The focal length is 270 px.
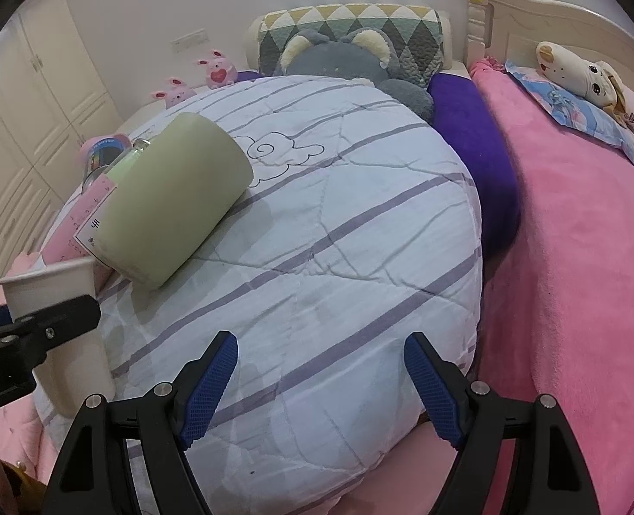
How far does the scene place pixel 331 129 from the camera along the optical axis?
22.5 cm

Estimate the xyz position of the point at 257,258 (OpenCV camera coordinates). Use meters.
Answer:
(-0.036, 0.000, 0.158)

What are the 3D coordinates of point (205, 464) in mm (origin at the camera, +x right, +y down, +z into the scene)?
(-57, 104, 96)

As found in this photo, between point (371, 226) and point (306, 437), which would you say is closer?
point (306, 437)

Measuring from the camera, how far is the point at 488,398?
0.203 feet

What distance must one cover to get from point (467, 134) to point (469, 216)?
1.269 feet

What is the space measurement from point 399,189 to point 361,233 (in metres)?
0.047

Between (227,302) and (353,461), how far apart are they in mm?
109

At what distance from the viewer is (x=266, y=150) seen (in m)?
0.224

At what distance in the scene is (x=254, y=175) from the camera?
207 mm

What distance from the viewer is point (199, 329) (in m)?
0.138

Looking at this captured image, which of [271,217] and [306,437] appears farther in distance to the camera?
[271,217]

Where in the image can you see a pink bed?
(582, 273)

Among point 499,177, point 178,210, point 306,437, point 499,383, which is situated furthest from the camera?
point 499,177

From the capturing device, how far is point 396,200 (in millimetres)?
166

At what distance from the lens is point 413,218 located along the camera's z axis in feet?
0.513

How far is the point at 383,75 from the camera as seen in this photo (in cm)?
63.8

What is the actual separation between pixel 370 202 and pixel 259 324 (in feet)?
0.333
